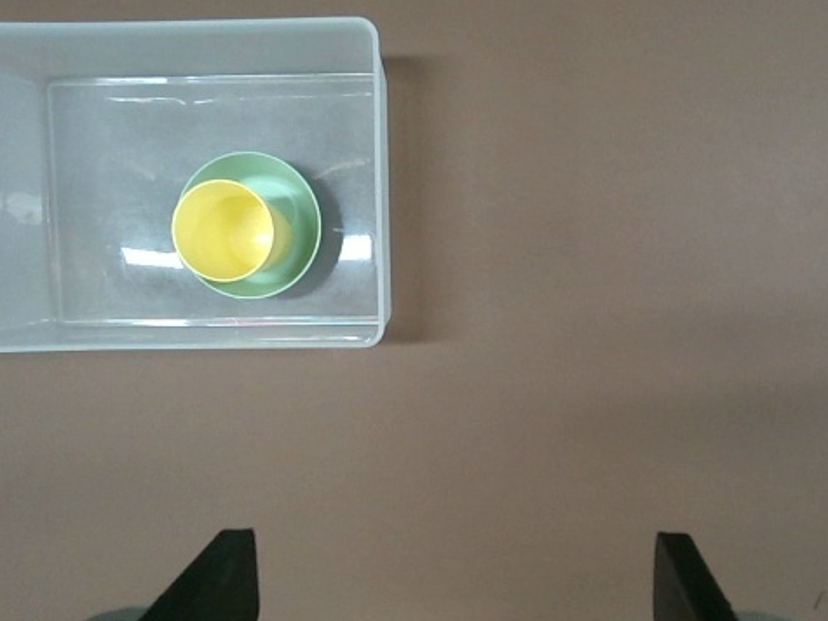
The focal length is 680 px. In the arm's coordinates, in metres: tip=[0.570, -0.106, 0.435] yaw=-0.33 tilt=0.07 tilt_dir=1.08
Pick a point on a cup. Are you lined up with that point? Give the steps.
Cup: pixel (225, 229)
Going straight down, the gripper lands at: (483, 378)
Offset right in the picture ≈ -0.200 m
Offset up in the picture ≈ 0.129 m
Picture right, in the arm's axes = (cos(yaw), sin(yaw)) = (cos(-0.33), sin(-0.33)) = (0.946, -0.324)
Picture up, in the arm's axes = (-sin(yaw), cos(yaw)) = (0.324, 0.946)
Move = offset right × picture right + offset up × picture up = -0.200 × (0.946, -0.324) + 0.129 × (0.324, 0.946) = (-0.147, 0.187) m
Goal = tip + move = (0.570, -0.106) + (-0.147, 0.187) = (0.423, 0.081) m
Length of the move = √((-0.147)² + 0.187²) = 0.238 m
Lined up (within 0.02 m)? 0.238 ≥ 0.02, so no
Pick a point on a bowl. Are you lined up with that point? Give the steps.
Bowl: pixel (295, 217)
Going straight down, the gripper lands at: (483, 378)
Offset right in the picture ≈ -0.149 m
Offset up in the picture ≈ 0.140 m
Picture right, in the arm's axes = (cos(yaw), sin(yaw)) = (cos(-0.33), sin(-0.33)) = (0.946, -0.324)
Picture up, in the arm's axes = (-sin(yaw), cos(yaw)) = (0.324, 0.946)
Move = offset right × picture right + offset up × picture up = -0.149 × (0.946, -0.324) + 0.140 × (0.324, 0.946) = (-0.096, 0.181) m
Goal = tip + move = (0.570, -0.106) + (-0.096, 0.181) = (0.474, 0.075) m
Length of the move = √((-0.096)² + 0.181²) = 0.205 m
Lined up (within 0.02 m)? 0.205 ≥ 0.02, so no
